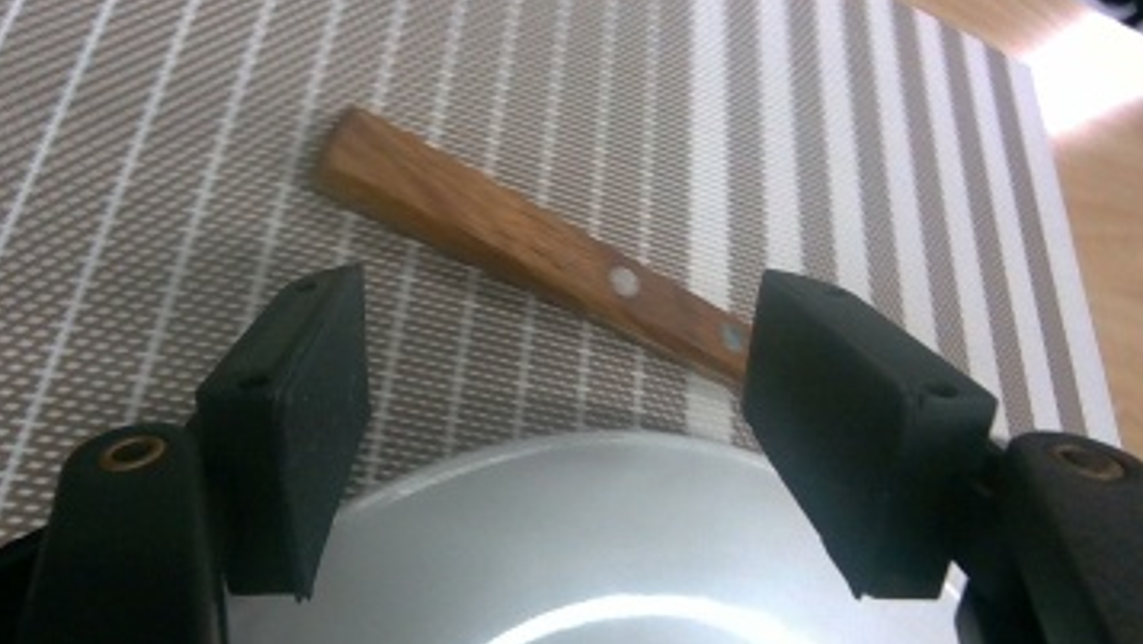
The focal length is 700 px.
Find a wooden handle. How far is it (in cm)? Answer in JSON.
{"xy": [395, 177], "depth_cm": 12.2}
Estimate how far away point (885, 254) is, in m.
0.186
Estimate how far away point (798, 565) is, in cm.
12.3
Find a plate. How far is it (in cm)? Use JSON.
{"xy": [603, 555], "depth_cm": 11.6}
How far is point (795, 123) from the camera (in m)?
0.190
